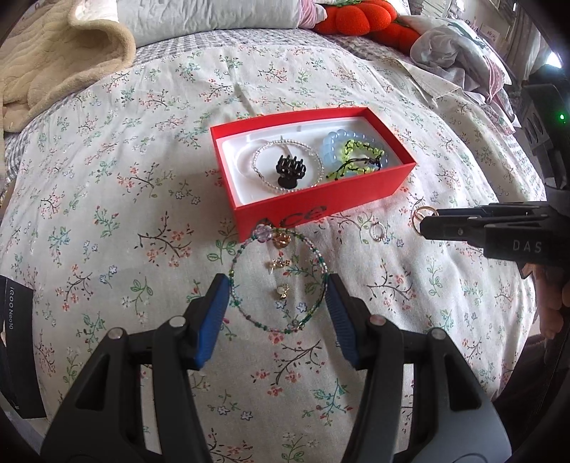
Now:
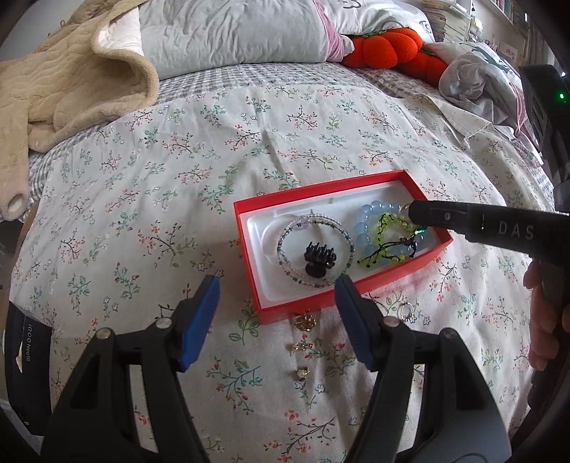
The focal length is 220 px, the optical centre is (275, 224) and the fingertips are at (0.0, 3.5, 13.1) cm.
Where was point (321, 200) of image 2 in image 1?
[290, 128]
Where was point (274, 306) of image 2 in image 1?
[249, 204]
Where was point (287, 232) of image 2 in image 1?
[260, 152]
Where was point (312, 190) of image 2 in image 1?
[282, 118]
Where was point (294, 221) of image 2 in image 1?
[266, 145]
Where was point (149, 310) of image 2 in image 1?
[128, 241]
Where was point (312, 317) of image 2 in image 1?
[287, 234]
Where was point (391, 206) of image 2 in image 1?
[355, 134]
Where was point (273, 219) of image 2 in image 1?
[247, 144]
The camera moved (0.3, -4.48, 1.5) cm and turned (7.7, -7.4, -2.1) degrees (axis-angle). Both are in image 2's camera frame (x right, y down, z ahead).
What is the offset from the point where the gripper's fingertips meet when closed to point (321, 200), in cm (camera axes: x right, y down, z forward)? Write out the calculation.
Match in image 1: (290, 128)
Lens distortion: too large to triangulate
Depth by eye ≈ 19.5 cm
Right of the camera = (x - centre x) × depth / focal length = (321 - 275) × 19.5 / 220 = 4.1 cm
Down from the camera = (y - centre y) × depth / focal length = (200 - 224) × 19.5 / 220 = -2.1 cm
From the fingertips = (right, down, depth) - fingertips = (4.1, -2.1, 19.5) - (0.0, 3.5, 13.1) = (4.1, -5.6, 6.4) cm
Would the fingertips close on that exact spot? no
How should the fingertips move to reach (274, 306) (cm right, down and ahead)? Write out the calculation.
Match in image 1: (249, 204)
Lens distortion: small
Corrected for the turn = (249, 204) rotated by (-7.7, 7.4, 2.1) degrees = (278, 233)
Parallax in y = 233 - 306 = -73 px
Pixels from centre = 233 - 224 = 9 px
Depth = (focal length × move down - pixels from centre × move ahead) / parallax = (220 × (-4.48) - 9 × 1.5) / (-73) = (-985.6 - 13.5) / (-73) = -999.1 / (-73) = 13.7 cm
Right of the camera ≈ 0.0 cm
Down from the camera ≈ 5.3 cm
From the fingertips = (right, down, depth) - fingertips = (0.0, 5.3, 13.7) - (0.0, 3.5, 13.1) = (0.0, 1.8, 0.6) cm
Would the fingertips close on that exact spot? no
